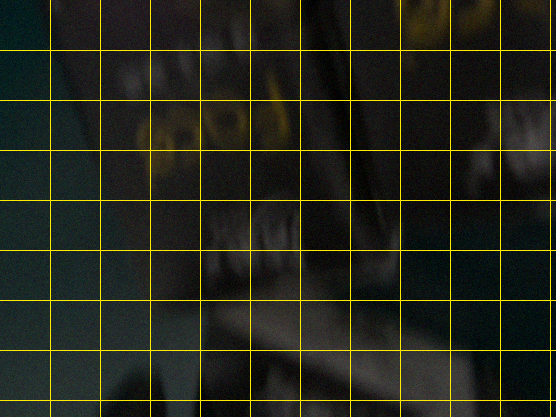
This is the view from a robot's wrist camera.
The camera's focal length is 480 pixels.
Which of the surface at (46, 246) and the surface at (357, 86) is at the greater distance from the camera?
The surface at (46, 246)
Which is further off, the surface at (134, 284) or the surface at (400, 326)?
The surface at (134, 284)
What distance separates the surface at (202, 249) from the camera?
Approx. 8.4 centimeters
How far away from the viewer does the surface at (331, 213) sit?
Approx. 7.6 centimeters
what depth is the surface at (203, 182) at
Approx. 8.1 centimeters
